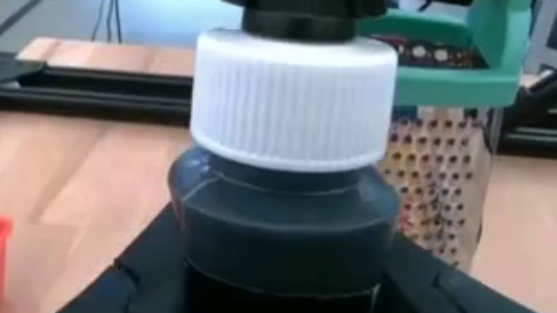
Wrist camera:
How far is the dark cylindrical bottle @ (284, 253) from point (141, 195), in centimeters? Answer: Best guess: 40.7cm.
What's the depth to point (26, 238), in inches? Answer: 16.0in from the camera.
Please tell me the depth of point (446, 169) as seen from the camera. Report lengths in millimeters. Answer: It's about 286mm away.
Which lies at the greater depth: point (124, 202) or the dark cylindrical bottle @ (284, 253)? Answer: Looks like point (124, 202).
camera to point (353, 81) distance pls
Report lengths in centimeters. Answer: Point (353, 81) sits about 7.2cm away.
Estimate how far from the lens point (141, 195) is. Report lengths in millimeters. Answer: Roughly 460mm.
